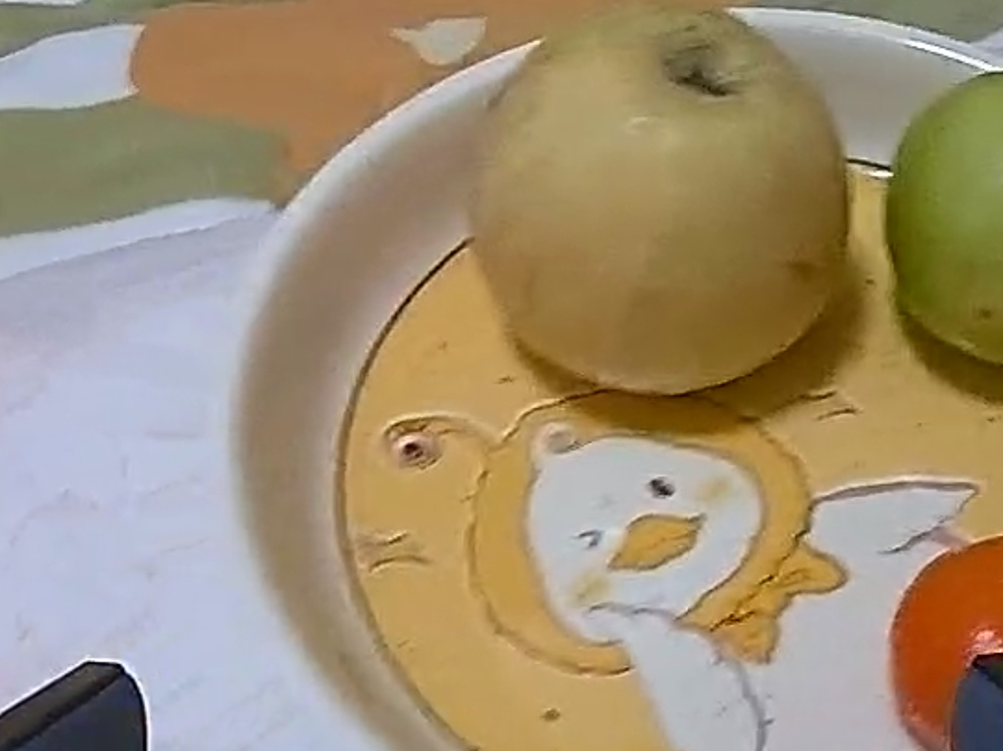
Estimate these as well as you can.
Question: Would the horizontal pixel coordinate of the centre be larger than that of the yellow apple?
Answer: no

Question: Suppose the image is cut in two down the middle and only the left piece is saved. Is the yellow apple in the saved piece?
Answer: no

